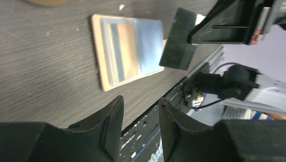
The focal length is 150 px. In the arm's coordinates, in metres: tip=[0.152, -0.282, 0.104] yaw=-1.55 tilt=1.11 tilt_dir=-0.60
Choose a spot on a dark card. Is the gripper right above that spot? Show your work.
Dark card: pixel (177, 44)
Spot straight below the gripper: (94, 92)
Error right in the image ~ 0.086 m
Error up in the image ~ 0.069 m
Image right, in the arm's axes = (cos(yaw), sin(yaw)) = (cos(-1.55), sin(-1.55)) = (0.021, -1.000)
Image up, in the arm's axes = (-sin(yaw), cos(yaw)) = (1.000, 0.021)
Move = error right * image right + error up * image up = 0.086 * (0.021, -1.000) + 0.069 * (1.000, 0.021) = (0.071, -0.085) m
New position = tip + move = (0.152, -0.282) + (0.071, -0.085) = (0.223, -0.367) m
Length of the move = sqrt(0.071**2 + (-0.085)**2) = 0.111 m
Lined up (within 0.02 m)? 0.111 >= 0.02, so no
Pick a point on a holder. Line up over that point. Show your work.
Holder: pixel (128, 50)
Spot straight below the gripper: (94, 92)
Error right in the image ~ 0.053 m
Error up in the image ~ 0.063 m
Image right, in the arm's axes = (cos(yaw), sin(yaw)) = (cos(-1.55), sin(-1.55)) = (0.021, -1.000)
Image up, in the arm's axes = (-sin(yaw), cos(yaw)) = (1.000, 0.021)
Move = error right * image right + error up * image up = 0.053 * (0.021, -1.000) + 0.063 * (1.000, 0.021) = (0.064, -0.052) m
New position = tip + move = (0.152, -0.282) + (0.064, -0.052) = (0.216, -0.334) m
Length of the move = sqrt(0.064**2 + (-0.052)**2) = 0.082 m
Lined up before the move (within 0.02 m)? 0.082 >= 0.02, so no
